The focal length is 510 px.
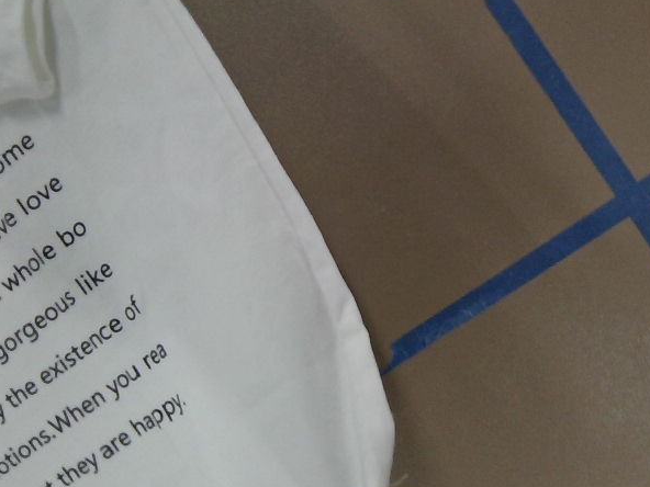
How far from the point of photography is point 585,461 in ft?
0.705

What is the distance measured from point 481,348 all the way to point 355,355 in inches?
2.27

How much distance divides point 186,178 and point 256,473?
12.8cm

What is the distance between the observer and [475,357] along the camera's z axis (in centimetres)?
21.7

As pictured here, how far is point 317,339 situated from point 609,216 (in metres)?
0.130

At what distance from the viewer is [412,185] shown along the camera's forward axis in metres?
0.216

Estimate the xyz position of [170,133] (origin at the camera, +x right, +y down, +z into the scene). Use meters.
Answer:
(-0.065, -0.047, 0.216)

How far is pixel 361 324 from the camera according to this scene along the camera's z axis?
0.673 feet

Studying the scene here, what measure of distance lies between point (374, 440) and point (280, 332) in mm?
62

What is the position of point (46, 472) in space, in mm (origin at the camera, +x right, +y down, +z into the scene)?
(-125, 103, 227)

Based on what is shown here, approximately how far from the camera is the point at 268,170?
21.3cm

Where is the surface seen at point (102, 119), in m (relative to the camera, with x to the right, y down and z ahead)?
(-0.095, -0.053, 0.220)

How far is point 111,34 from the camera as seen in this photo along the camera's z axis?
0.218 meters

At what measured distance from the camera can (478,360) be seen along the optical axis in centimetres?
21.7

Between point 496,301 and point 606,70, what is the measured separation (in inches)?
4.08

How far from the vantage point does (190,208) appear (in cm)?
21.5

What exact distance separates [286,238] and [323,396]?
0.066 m

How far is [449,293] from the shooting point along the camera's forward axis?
0.217 metres
